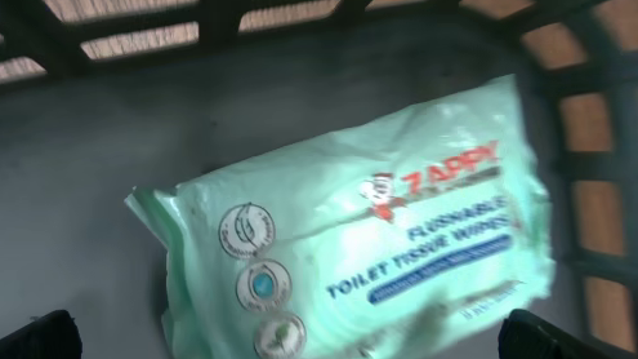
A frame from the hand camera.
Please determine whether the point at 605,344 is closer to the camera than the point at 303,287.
No.

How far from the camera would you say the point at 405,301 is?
12.8 centimeters.

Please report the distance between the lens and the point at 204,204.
10.8 centimeters.

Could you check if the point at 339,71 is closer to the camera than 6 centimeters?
No.

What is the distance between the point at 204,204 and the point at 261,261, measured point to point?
2.2 centimeters.

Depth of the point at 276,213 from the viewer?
11.3 centimeters.

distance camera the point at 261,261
11.2 centimeters.

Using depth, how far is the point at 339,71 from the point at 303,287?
6.9 centimeters.

